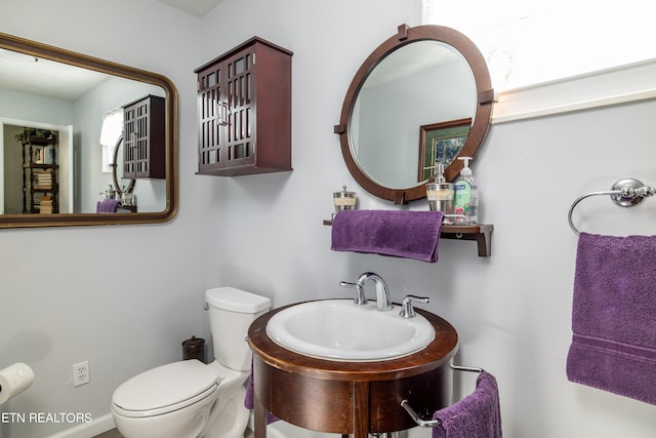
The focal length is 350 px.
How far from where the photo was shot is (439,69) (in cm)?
123

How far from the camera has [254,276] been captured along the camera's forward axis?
2.02m

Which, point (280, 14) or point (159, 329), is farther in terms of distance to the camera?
point (159, 329)

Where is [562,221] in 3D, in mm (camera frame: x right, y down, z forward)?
(653, 6, 983)

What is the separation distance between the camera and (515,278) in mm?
1071

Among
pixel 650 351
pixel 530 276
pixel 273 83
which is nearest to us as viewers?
pixel 650 351

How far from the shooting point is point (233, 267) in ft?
7.11

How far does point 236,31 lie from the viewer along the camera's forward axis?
2.11 metres

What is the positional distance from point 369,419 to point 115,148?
196 centimetres

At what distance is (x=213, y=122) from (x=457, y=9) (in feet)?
4.09

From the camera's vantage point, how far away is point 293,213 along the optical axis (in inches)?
70.1

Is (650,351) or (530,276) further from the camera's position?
(530,276)

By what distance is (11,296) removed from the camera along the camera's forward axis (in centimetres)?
172

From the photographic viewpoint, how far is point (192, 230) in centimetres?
238

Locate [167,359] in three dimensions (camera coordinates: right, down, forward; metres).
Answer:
(-1.03, 0.90, 2.26)

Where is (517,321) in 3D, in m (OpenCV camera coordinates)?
(0.57, 0.31, 1.07)

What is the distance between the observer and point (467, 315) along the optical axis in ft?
3.85

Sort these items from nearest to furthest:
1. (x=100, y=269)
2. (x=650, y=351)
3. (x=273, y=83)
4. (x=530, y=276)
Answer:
(x=650, y=351), (x=530, y=276), (x=273, y=83), (x=100, y=269)

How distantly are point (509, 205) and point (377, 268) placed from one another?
556mm

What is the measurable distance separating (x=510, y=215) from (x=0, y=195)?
2.20 m

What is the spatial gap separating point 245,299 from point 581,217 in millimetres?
1477

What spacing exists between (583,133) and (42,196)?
2.30 metres

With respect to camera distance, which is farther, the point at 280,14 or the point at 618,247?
the point at 280,14
